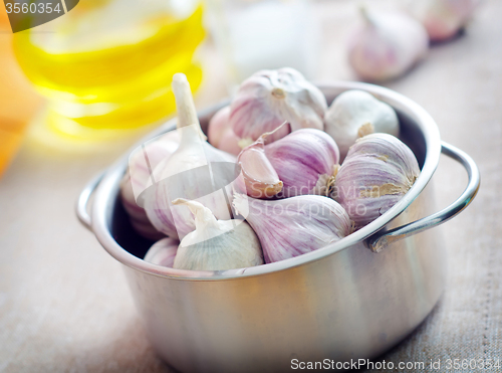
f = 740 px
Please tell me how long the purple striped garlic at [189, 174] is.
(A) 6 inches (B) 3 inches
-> B
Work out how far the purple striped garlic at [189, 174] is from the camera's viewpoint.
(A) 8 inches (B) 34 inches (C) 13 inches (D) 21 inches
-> C
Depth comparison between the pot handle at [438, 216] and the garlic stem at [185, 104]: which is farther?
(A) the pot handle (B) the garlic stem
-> B
